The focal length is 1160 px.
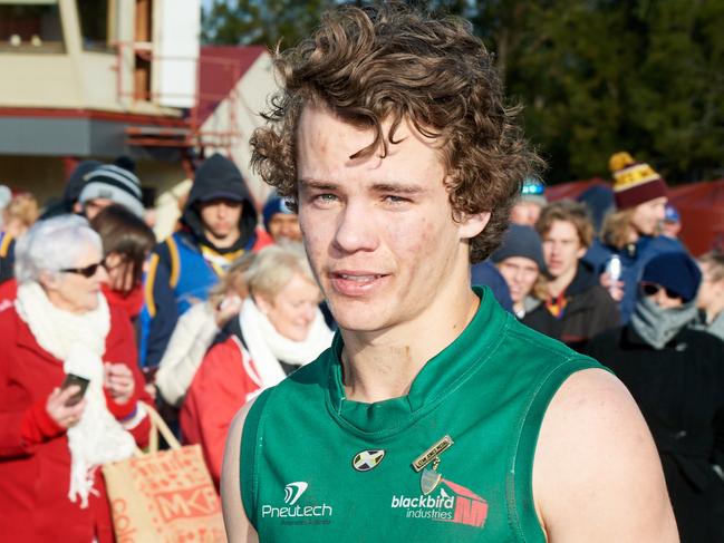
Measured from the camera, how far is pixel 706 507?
17.8 ft

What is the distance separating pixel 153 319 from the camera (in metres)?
6.42

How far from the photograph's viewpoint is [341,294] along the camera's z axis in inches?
85.7

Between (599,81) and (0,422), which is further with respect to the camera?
(599,81)

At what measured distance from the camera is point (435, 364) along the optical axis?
7.18 ft

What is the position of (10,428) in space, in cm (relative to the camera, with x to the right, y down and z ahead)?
(-133, 60, 439)

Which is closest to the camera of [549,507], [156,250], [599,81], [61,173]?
[549,507]

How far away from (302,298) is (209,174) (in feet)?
7.23

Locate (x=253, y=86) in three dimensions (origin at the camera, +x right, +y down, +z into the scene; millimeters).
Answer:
(-2301, -3938, 24624)

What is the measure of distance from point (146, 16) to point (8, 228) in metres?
11.4

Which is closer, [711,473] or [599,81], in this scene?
[711,473]

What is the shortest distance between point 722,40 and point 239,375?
76.0 ft

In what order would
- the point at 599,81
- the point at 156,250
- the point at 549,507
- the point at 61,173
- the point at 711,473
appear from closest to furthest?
the point at 549,507, the point at 711,473, the point at 156,250, the point at 61,173, the point at 599,81

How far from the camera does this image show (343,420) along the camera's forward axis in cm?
226

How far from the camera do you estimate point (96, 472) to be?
184 inches

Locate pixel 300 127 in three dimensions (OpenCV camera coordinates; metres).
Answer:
(-0.12, -0.28, 2.26)

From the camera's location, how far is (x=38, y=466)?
4.54 meters

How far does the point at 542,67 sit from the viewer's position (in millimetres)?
29565

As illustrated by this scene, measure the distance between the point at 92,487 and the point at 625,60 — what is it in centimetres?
2570

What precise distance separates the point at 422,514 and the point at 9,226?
7.85 metres

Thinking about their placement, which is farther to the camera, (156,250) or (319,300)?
(156,250)

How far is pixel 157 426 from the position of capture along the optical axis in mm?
5113

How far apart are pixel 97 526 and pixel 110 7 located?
16.0m
